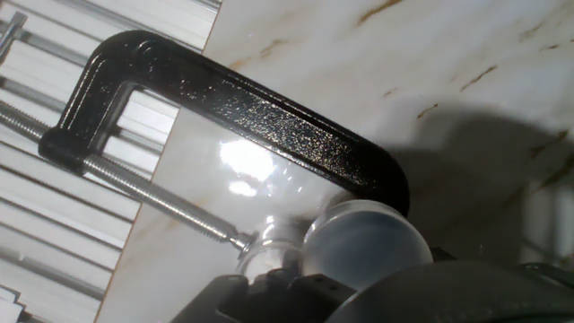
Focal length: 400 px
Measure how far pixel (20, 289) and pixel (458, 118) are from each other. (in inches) about 16.3 in
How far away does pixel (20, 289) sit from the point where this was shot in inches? about 14.1 in
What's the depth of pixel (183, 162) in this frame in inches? about 13.9 in
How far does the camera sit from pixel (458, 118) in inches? about 13.9 in
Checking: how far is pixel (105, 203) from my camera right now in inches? about 14.1 in
